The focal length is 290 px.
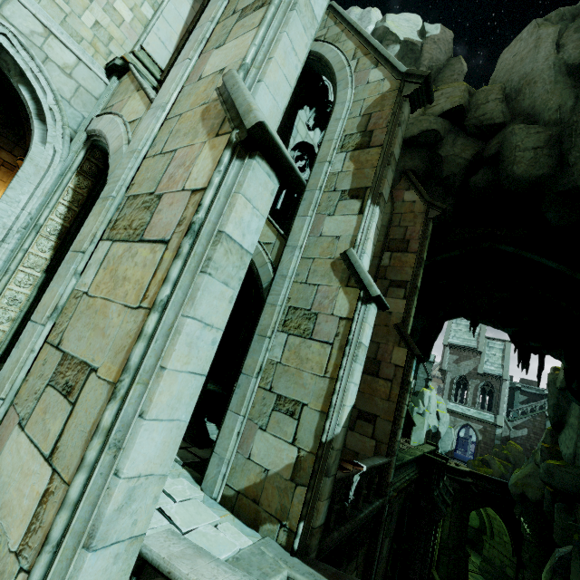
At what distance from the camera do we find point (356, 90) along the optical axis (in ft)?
29.5

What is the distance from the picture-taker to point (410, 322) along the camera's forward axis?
11484mm

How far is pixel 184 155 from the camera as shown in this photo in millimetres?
3420

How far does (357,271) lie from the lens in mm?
6367

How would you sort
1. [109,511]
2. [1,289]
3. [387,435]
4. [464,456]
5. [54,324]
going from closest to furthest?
1. [109,511]
2. [54,324]
3. [1,289]
4. [387,435]
5. [464,456]

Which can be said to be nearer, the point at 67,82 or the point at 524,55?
the point at 67,82

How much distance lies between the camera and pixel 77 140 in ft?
20.9

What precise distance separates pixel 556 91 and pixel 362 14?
13.9 metres

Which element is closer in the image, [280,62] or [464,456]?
[280,62]

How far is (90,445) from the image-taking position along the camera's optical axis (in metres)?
2.13

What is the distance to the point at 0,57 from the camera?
548 centimetres

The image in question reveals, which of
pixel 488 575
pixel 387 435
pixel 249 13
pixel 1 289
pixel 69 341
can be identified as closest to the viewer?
pixel 69 341

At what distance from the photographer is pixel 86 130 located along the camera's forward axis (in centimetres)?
644

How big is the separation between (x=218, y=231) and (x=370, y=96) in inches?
330

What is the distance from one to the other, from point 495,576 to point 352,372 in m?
37.1

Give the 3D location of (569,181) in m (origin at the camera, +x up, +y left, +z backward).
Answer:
(3.74, -9.66, -10.02)

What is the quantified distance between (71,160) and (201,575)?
299 inches

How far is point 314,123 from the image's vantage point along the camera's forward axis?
45.2ft

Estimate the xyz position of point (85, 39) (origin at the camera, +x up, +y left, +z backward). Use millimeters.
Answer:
(5731, 4674, -6633)

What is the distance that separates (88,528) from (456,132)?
57.5 feet

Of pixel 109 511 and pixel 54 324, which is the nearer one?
pixel 109 511

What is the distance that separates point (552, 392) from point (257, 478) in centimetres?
3051

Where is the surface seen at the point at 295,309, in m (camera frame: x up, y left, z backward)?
(-0.47, -0.14, -6.95)
